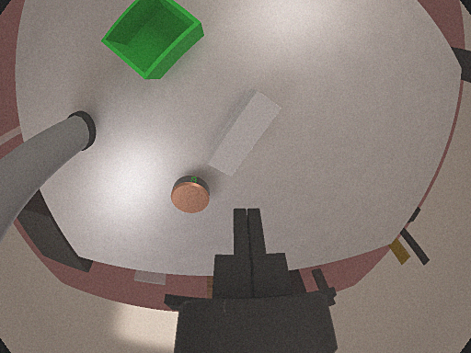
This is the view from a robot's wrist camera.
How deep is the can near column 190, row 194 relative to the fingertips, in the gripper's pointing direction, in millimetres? ~182 millimetres
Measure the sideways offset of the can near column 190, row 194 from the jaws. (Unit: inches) 3.9 inches left
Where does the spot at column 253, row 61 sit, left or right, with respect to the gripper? right
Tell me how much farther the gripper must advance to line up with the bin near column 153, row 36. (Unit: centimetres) ~22.8 centimetres
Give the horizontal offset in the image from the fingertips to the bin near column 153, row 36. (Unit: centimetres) 15.2 centimetres left
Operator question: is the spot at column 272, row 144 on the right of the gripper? yes
